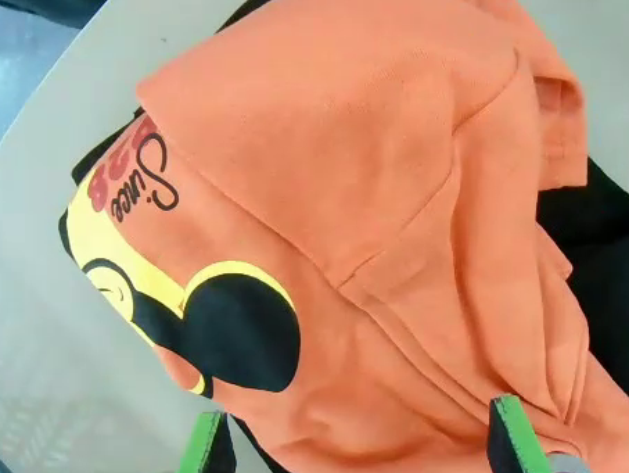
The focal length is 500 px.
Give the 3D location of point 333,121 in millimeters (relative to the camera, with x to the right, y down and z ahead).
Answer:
(5, -35, 149)

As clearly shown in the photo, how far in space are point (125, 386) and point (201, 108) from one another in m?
0.185

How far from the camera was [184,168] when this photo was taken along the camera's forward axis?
15.9cm

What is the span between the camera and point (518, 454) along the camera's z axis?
101mm

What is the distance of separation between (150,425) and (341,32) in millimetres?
236

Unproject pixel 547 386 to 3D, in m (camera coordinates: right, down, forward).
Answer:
(0.087, 0.056, 0.167)

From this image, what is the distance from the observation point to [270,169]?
0.157 m

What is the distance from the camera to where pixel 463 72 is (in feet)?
0.465

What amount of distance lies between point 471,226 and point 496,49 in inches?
2.28

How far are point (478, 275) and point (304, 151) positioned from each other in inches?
2.74

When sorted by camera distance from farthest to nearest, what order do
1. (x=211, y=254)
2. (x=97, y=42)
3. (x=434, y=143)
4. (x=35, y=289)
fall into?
1. (x=35, y=289)
2. (x=97, y=42)
3. (x=211, y=254)
4. (x=434, y=143)

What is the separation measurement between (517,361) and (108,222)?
15.5 centimetres

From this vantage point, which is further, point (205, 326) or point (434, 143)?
point (205, 326)

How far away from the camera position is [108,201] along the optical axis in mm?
170

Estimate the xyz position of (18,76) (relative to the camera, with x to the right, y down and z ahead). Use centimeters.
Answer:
(-84.0, -45.3, 119.7)

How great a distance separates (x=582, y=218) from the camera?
0.198 m

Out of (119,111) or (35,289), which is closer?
(119,111)

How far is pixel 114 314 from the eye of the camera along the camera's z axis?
10.37 inches

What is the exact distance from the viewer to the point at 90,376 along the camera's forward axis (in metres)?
0.271

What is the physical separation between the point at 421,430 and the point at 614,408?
0.079 m

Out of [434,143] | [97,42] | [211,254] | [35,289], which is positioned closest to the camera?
[434,143]

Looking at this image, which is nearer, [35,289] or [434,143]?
[434,143]

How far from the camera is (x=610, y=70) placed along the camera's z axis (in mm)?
212
